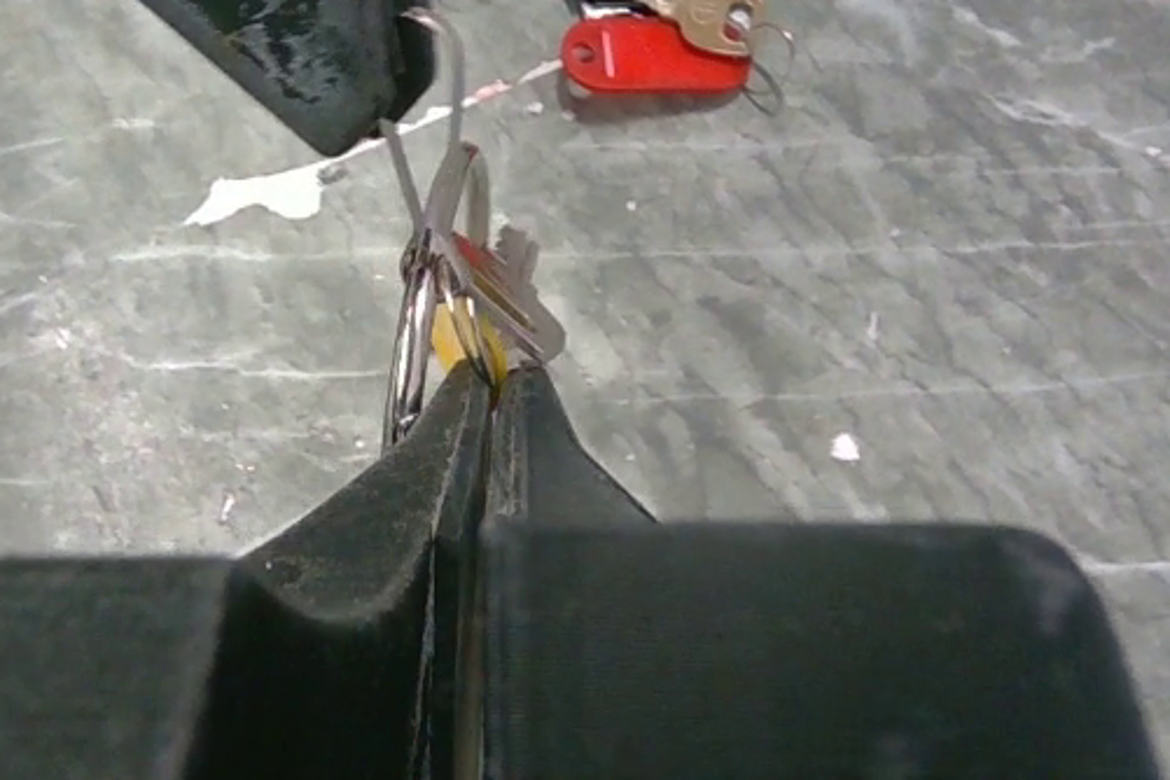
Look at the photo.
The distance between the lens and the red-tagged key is 25.3 centimeters.
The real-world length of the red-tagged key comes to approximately 4.7 centimeters.
